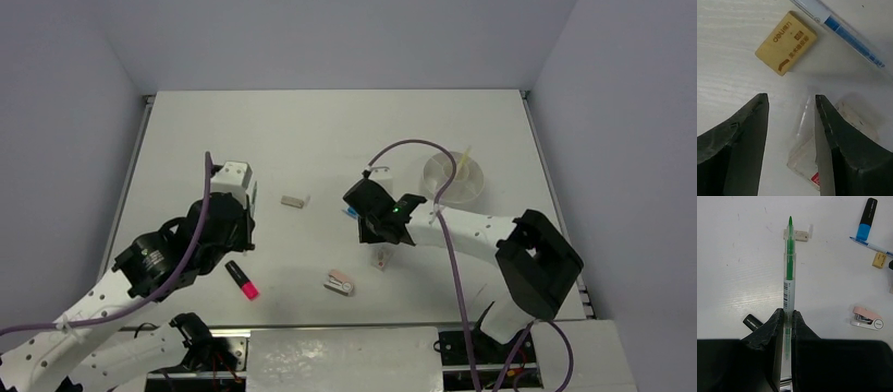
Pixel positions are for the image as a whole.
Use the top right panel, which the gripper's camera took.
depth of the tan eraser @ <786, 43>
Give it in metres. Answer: About 0.169 m.
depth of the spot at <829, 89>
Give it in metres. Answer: About 0.189 m.
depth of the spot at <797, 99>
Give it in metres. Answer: About 0.193 m.
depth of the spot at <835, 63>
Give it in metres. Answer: About 0.181 m.
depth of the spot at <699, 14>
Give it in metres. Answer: About 0.177 m.
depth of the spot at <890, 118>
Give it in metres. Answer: About 0.192 m.
